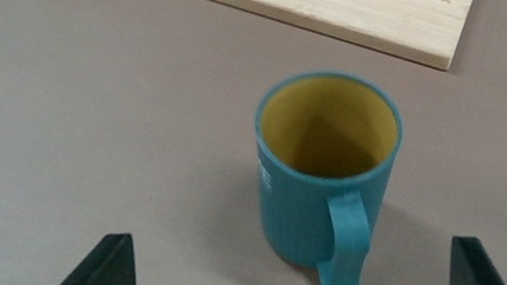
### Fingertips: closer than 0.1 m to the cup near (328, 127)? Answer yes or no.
no

